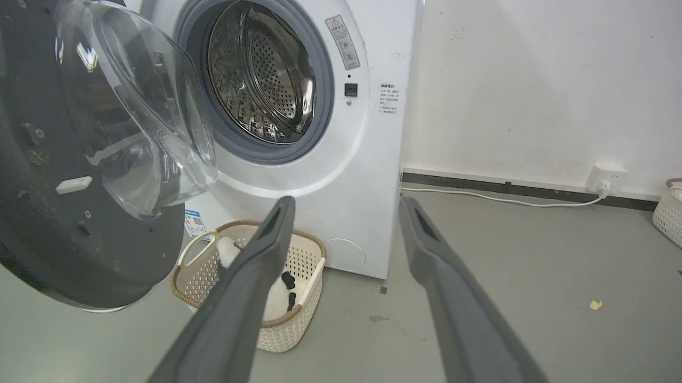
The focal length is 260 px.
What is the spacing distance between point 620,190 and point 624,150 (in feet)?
0.497

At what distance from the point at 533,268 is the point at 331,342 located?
1.921 ft

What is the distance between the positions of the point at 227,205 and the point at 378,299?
45.0 centimetres

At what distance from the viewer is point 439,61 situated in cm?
83.8

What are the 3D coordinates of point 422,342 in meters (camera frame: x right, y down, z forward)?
(0.178, 0.333, 0.559)

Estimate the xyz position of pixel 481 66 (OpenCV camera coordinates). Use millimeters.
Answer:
(446, -384, 813)

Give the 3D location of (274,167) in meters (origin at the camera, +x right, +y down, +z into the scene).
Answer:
(-0.147, -0.047, 0.590)

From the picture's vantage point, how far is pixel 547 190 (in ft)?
3.125

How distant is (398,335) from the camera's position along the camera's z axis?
572mm

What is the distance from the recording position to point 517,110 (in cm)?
85.0

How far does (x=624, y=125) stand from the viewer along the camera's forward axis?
785 mm

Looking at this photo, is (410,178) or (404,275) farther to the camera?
(410,178)

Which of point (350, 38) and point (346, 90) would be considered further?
point (346, 90)

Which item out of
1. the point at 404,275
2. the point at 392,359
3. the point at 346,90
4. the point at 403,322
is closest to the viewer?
the point at 346,90

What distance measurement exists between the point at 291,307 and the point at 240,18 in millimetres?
676

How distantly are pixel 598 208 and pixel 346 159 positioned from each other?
3.315 ft

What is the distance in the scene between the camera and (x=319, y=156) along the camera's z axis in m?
0.541

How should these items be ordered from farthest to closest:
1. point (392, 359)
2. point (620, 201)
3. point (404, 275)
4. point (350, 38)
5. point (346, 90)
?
point (620, 201) > point (404, 275) > point (392, 359) > point (346, 90) > point (350, 38)

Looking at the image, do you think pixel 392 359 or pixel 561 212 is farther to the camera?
pixel 561 212

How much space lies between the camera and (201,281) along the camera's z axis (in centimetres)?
60.9

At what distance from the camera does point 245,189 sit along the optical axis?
2.079ft

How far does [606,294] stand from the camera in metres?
0.627

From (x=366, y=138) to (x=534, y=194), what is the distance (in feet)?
2.815
